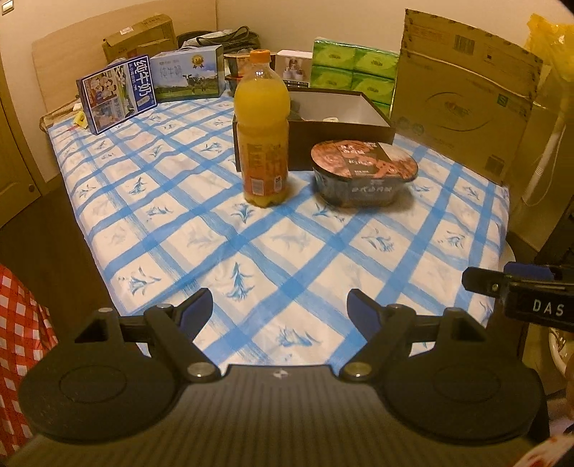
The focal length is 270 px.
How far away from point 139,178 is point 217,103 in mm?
495

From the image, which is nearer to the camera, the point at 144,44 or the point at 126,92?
the point at 126,92

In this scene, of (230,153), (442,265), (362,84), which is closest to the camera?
(442,265)

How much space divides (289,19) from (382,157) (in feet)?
4.430

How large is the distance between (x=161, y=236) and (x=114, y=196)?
19.7cm

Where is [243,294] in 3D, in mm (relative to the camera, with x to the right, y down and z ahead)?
(-52, 93, 367)

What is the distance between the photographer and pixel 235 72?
0.869 m

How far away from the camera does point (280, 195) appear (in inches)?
19.53

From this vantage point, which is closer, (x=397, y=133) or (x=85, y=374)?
(x=85, y=374)

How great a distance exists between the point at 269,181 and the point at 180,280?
222mm

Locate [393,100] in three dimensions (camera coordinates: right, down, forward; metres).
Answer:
(0.344, -0.388, 0.698)

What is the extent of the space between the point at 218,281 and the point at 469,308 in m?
0.399

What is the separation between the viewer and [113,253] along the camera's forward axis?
15.87 inches

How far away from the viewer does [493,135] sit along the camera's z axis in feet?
1.705

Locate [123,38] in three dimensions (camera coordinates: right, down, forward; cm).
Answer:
(-88.4, -106.4, 103.3)

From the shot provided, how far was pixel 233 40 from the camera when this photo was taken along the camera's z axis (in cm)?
134.7

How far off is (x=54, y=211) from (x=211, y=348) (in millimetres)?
1792

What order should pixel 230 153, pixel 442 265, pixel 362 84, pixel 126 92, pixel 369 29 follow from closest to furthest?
pixel 442 265 → pixel 230 153 → pixel 362 84 → pixel 126 92 → pixel 369 29

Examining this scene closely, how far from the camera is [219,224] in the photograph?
1.510ft

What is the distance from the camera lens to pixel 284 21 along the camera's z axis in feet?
4.184

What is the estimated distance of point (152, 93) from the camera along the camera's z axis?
0.874 m

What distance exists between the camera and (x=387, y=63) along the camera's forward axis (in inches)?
25.26

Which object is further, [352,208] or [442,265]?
[352,208]
